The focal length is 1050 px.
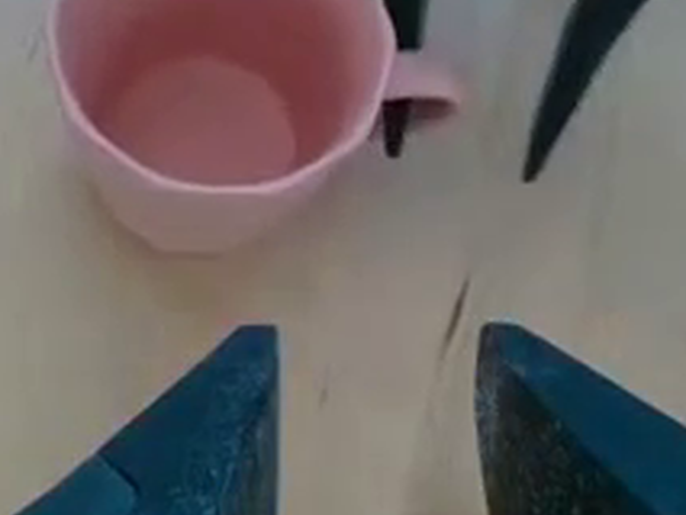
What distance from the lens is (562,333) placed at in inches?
14.41

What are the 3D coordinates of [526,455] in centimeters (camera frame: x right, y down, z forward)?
(1.5, 1.7, 9.1)

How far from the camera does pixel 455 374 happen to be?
0.35 m

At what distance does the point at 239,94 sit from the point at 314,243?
0.184 feet

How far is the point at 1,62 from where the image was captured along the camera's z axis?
13.72 inches

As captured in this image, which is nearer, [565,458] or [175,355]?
[565,458]

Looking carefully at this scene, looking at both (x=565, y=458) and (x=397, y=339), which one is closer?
(x=565, y=458)

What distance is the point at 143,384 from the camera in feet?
1.09

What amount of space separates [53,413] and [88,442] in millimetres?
14

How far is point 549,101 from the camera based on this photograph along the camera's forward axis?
0.30 m

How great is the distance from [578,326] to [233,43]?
153 millimetres

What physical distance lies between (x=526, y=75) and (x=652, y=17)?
0.06 metres

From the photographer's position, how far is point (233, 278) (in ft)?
1.14

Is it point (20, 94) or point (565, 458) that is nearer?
point (565, 458)

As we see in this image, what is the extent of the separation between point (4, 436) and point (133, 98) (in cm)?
11.6

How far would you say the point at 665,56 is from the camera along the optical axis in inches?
15.79

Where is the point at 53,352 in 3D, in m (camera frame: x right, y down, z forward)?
(-0.093, 0.030, 0.329)

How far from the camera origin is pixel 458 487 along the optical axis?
1.136 feet

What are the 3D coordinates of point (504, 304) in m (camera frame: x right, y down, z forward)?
(0.054, 0.015, 0.364)

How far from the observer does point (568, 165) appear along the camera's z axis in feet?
1.25

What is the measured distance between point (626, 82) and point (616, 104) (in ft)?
0.04
